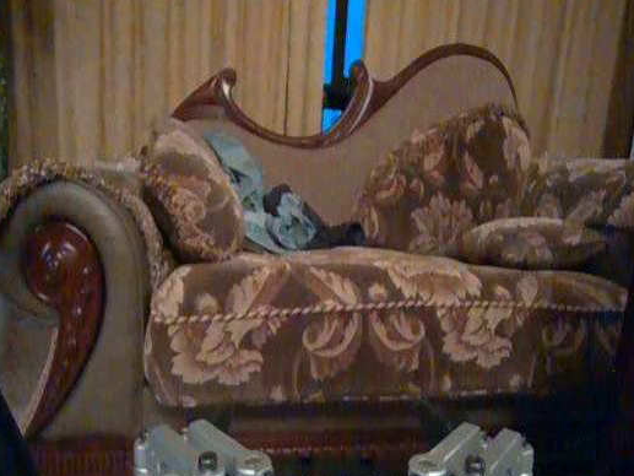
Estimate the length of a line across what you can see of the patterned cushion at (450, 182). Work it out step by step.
Real size ≈ 74.6 cm
Opposite edges: (363, 227), (527, 143)
Size in pixels = √((527 − 363)² + (227 − 143)²) = 184 px
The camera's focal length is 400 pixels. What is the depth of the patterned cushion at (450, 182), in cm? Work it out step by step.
Distance from the camera = focal length × real size ÷ size in pixels = 400 × 74.6 ÷ 184 = 162.2 cm
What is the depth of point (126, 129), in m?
2.10
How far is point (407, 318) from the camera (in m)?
0.91
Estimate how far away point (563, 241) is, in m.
1.18
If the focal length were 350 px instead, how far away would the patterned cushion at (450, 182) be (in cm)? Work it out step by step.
Distance from the camera = focal length × real size ÷ size in pixels = 350 × 74.6 ÷ 184 = 141.9 cm
